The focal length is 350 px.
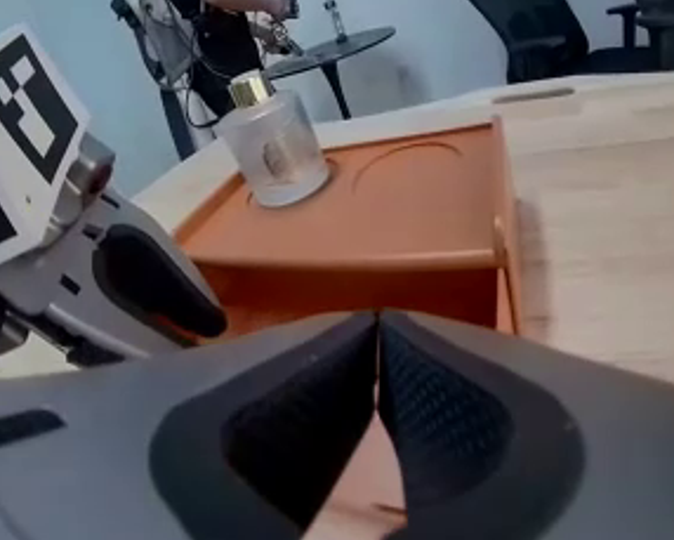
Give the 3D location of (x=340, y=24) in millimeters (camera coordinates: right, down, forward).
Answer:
(-6, -1352, 1667)

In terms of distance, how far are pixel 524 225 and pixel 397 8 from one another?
1972 millimetres

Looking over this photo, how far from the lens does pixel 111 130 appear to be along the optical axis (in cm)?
183.0

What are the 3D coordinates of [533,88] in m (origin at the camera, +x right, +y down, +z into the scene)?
(0.292, -0.250, 0.425)

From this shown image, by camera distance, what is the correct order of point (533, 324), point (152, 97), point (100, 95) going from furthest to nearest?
point (152, 97) → point (100, 95) → point (533, 324)

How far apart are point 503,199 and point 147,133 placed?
2.38m

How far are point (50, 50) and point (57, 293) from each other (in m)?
2.23

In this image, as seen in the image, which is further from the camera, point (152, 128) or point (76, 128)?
point (152, 128)

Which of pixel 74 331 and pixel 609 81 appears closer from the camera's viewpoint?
pixel 74 331

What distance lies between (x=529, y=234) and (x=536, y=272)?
0.128 ft

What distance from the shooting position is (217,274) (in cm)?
28.0

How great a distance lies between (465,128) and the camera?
0.26 metres

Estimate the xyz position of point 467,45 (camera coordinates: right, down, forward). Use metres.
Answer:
(0.737, -1.213, 1.619)

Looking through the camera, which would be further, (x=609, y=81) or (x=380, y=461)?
(x=609, y=81)

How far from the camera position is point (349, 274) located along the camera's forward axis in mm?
232

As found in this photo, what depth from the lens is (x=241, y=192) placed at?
31.6cm

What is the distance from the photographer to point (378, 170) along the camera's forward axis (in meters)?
0.27

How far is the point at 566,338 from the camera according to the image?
0.19 m

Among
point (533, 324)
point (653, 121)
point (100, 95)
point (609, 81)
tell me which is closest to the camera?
point (533, 324)

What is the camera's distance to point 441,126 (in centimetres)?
43.9

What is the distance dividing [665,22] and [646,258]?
0.75m

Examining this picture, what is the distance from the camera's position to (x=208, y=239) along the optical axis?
0.27m

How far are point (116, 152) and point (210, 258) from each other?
2139mm
